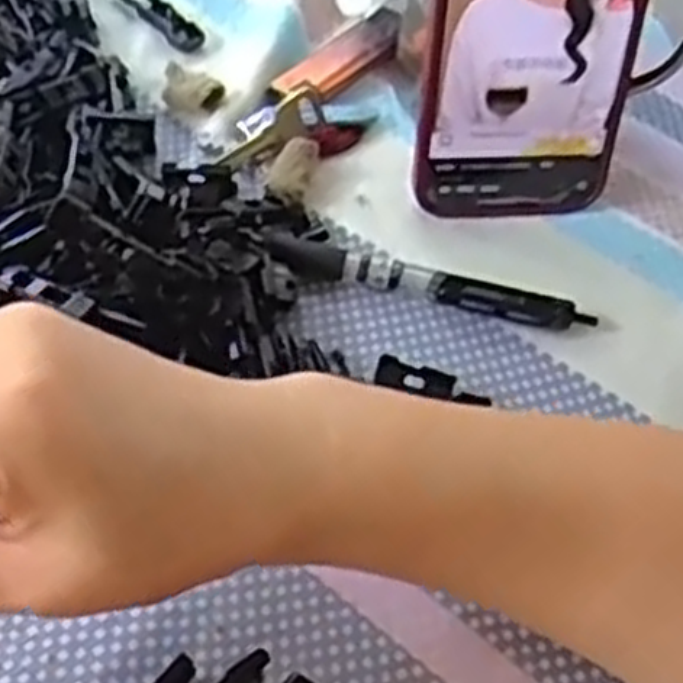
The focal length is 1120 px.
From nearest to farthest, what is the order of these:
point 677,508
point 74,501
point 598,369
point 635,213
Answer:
point 74,501
point 677,508
point 598,369
point 635,213

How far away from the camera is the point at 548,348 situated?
40.6 cm

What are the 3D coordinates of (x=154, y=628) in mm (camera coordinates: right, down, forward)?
(-55, 85, 323)

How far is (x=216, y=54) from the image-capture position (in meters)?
0.50

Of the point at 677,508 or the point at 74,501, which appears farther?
the point at 677,508

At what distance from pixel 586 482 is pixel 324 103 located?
0.23 meters

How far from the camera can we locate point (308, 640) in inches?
12.94

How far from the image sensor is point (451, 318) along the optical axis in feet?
1.35

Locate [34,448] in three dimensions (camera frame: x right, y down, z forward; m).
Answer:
(-0.062, 0.022, 0.222)

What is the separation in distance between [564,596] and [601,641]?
19 millimetres

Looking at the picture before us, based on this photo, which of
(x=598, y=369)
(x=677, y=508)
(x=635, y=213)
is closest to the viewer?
(x=677, y=508)

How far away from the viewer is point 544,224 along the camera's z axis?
0.45m

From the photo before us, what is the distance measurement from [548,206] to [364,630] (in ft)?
0.65

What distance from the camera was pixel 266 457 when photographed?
0.842 ft

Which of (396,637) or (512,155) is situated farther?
(512,155)

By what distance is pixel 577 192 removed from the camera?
1.475 ft

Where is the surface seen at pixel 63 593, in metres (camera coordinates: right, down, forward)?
(-0.061, 0.055, 0.240)

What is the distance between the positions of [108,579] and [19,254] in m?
0.16

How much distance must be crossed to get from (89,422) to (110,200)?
7.86 inches

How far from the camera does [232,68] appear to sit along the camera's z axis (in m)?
0.48

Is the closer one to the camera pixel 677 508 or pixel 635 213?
pixel 677 508

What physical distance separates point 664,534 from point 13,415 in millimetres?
181

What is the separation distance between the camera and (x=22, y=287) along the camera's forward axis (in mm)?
353
